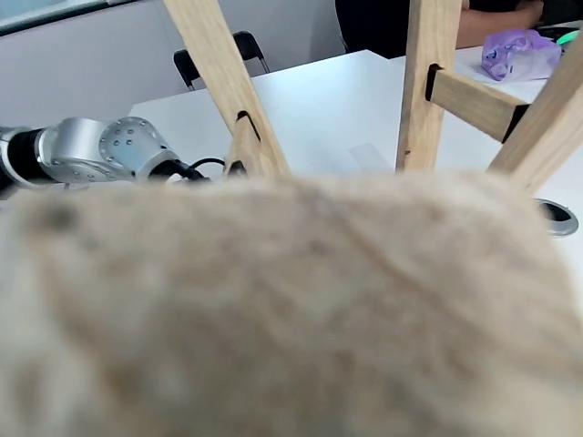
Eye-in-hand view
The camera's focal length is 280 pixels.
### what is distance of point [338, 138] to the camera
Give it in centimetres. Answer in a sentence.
Point [338, 138] has a depth from the camera of 46.9 centimetres.

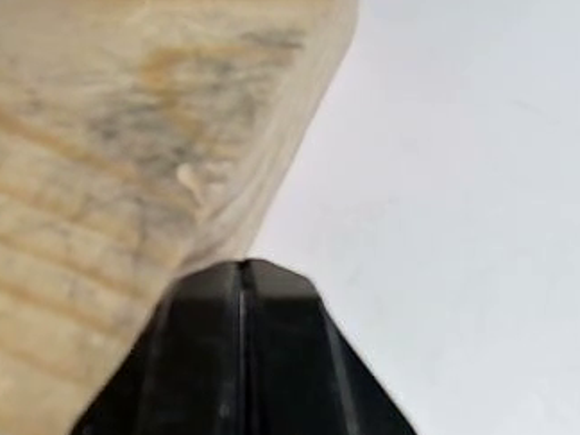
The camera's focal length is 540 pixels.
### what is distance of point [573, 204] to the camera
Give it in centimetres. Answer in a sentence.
Point [573, 204] has a depth from the camera of 13.7 centimetres.

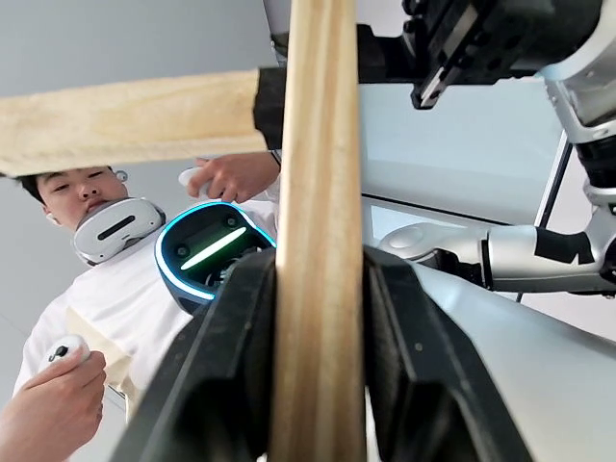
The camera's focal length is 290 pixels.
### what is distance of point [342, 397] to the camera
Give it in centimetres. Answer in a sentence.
Point [342, 397] has a depth from the camera of 6.5 centimetres.

